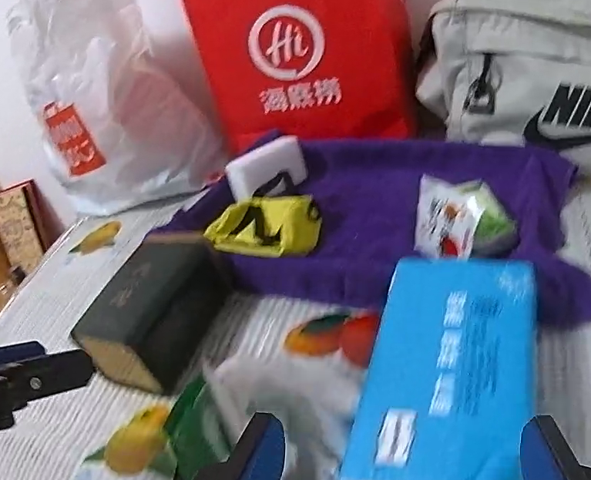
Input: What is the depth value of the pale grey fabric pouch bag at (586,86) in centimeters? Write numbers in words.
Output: Thirty-seven centimetres
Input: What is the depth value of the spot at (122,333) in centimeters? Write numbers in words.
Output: Thirty-one centimetres
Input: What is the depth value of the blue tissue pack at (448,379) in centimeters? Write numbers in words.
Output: Twenty-one centimetres
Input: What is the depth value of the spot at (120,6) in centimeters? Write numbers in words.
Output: Forty-eight centimetres
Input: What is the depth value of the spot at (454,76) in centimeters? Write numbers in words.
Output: Forty-six centimetres
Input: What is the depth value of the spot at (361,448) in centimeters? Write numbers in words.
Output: Twenty centimetres
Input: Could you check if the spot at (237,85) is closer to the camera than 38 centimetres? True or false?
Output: False
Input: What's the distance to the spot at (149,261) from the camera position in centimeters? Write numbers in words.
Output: Thirty-eight centimetres
